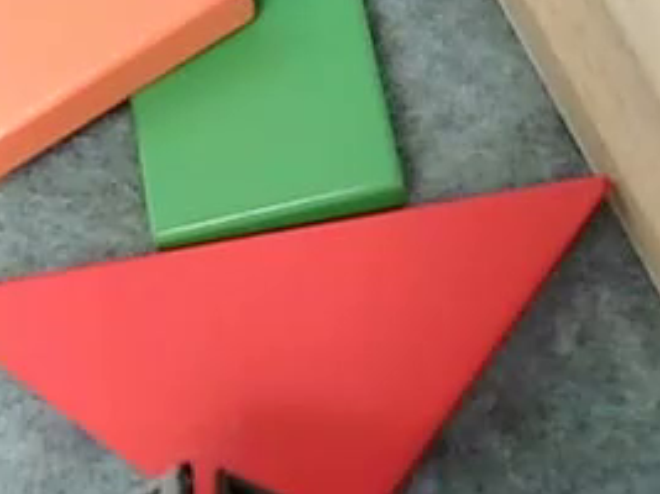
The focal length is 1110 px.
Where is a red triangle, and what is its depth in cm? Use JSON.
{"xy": [292, 359], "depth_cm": 15.0}
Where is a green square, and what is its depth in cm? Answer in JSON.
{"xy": [260, 137], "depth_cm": 16.0}
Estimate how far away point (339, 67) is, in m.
0.162
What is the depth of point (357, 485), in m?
0.145
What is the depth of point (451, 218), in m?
0.153
